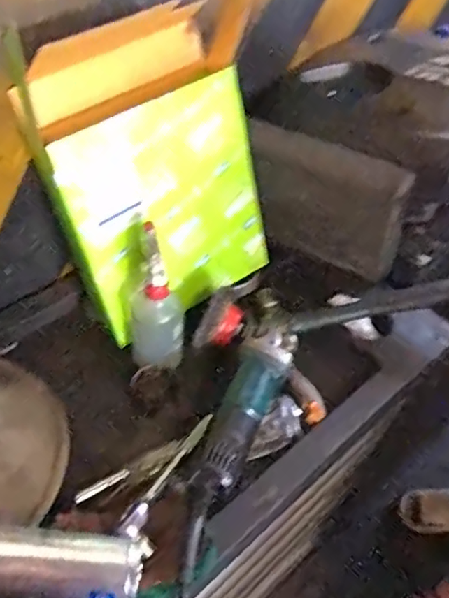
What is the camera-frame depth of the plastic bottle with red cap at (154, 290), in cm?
69.5
